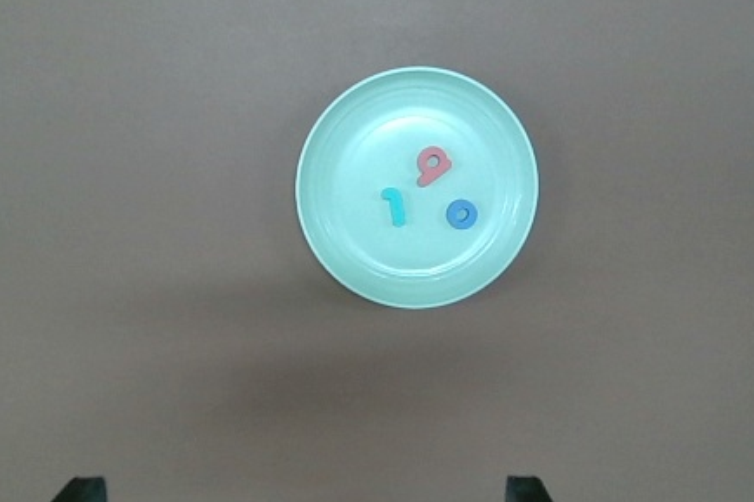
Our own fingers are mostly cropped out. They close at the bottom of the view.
<question>how far away is the green plate located at [417, 176] from the camera in this shot
Report lengths in millimetres.</question>
<answer>566 mm</answer>
<question>Give me the in-plane correction for aiming the gripper at the green plate located at [417, 176]. Report lengths in millimetres.</question>
<answer>65 mm to the right, 77 mm up</answer>
